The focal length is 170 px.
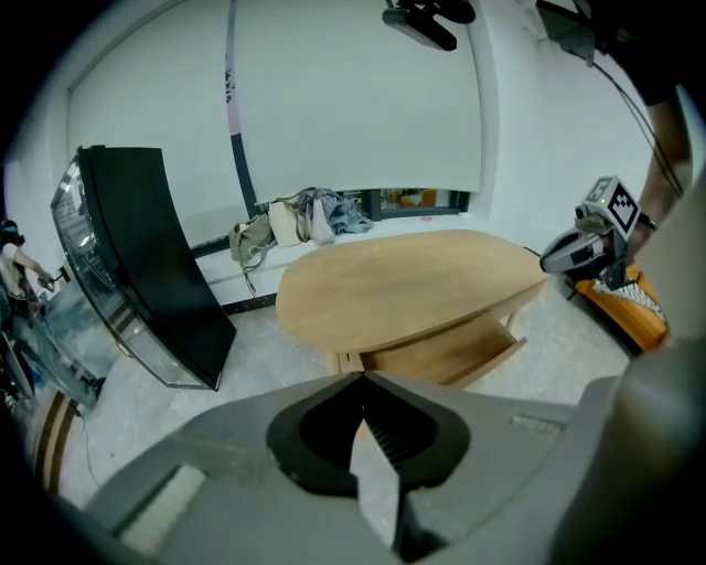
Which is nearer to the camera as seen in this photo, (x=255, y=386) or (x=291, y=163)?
(x=255, y=386)

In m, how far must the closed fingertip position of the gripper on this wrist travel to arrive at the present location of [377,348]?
0.160

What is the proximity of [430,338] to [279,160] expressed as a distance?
45.99 inches

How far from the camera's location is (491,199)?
1.001m

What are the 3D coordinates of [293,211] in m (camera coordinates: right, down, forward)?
(-0.331, -0.393, 0.817)

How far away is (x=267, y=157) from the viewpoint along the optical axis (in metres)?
0.776

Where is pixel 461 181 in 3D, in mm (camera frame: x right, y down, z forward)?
(811, -791, 1024)

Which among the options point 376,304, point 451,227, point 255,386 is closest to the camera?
point 376,304

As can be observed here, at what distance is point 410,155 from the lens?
35.30 inches

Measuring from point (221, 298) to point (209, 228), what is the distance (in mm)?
466

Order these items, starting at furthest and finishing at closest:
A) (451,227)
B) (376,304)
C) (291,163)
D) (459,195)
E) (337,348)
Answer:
(459,195) > (451,227) > (291,163) > (376,304) > (337,348)

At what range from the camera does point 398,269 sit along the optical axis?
0.449 meters

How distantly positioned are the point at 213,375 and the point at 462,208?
82.96 inches

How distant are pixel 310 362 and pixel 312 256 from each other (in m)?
0.478

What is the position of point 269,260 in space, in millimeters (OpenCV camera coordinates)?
(-484, -132, 867)

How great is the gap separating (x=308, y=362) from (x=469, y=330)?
0.654m

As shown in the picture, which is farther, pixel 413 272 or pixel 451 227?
pixel 451 227

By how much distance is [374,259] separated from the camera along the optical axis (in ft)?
1.672

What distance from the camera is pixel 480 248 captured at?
545mm

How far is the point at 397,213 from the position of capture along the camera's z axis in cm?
124.0

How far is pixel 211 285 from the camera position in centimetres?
85.1

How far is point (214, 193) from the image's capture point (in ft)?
2.449

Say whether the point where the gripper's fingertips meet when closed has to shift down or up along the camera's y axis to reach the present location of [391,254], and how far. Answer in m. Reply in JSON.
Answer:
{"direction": "up", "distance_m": 0.152}

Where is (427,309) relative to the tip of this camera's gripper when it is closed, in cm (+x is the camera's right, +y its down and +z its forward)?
(13.4, -0.3, 20.2)

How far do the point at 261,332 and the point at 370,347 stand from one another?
84.8 cm

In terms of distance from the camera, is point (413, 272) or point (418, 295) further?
point (413, 272)

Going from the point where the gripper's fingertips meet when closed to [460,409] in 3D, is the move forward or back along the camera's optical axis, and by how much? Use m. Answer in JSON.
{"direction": "back", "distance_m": 0.056}
